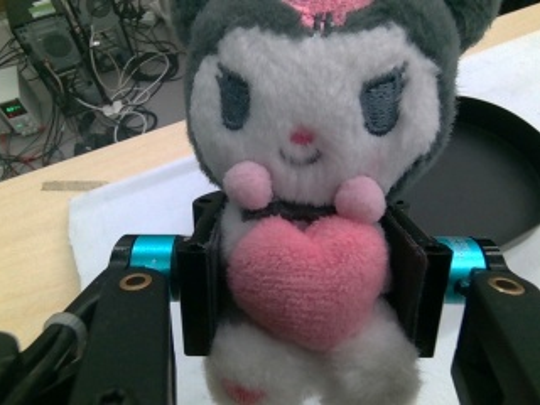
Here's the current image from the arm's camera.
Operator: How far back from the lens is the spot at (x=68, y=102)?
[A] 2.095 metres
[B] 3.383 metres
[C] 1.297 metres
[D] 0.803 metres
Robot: [C] 1.297 metres
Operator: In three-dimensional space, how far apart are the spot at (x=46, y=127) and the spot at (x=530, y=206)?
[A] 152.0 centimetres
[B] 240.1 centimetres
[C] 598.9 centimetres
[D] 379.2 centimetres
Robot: [A] 152.0 centimetres
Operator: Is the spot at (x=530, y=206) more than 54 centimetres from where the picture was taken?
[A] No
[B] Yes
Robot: [A] No
